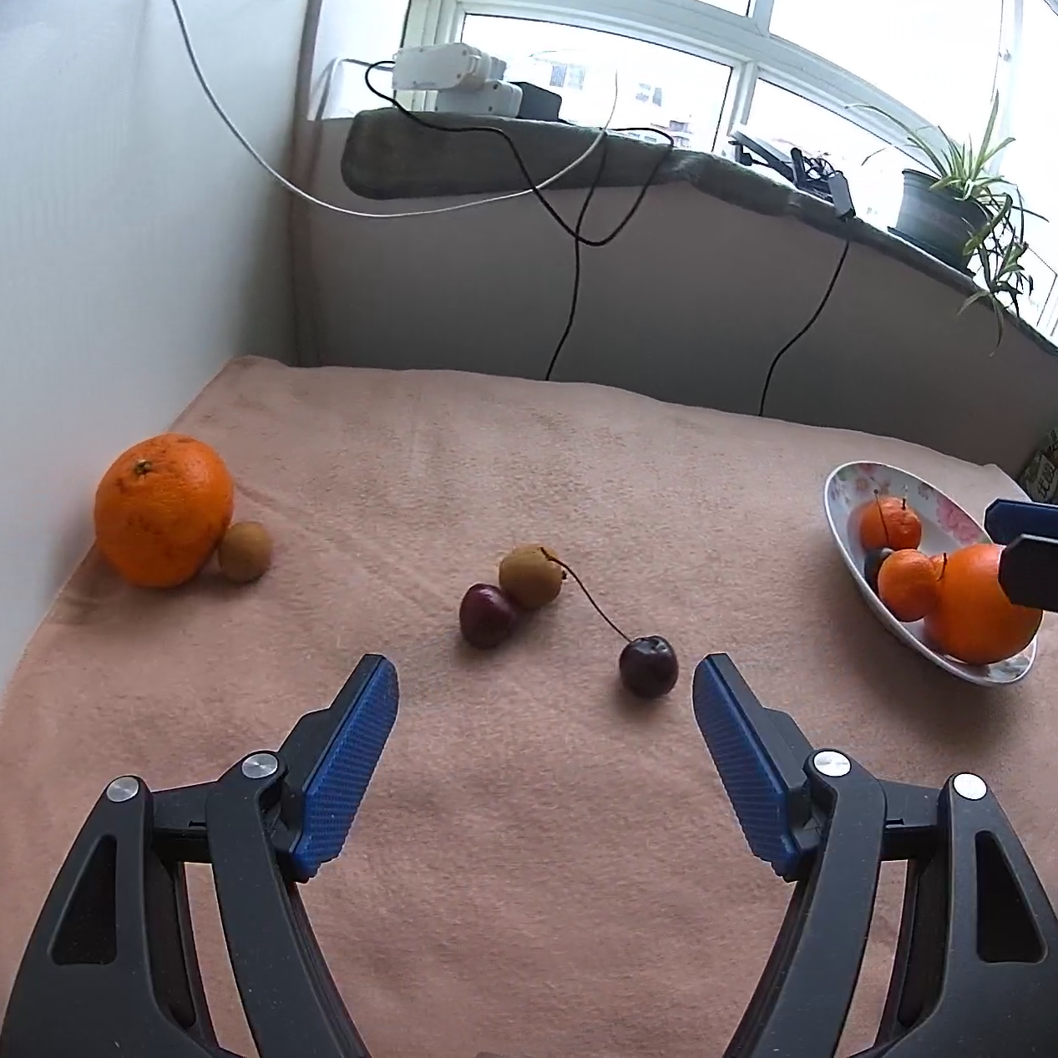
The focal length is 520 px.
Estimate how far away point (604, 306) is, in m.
0.45
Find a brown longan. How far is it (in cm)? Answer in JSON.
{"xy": [529, 577], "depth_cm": 20.5}
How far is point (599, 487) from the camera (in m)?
0.28
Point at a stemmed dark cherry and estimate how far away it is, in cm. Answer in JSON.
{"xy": [648, 665], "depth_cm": 18.3}
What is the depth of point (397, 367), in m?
0.48
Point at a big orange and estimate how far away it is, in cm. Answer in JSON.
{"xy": [164, 511], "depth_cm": 16.5}
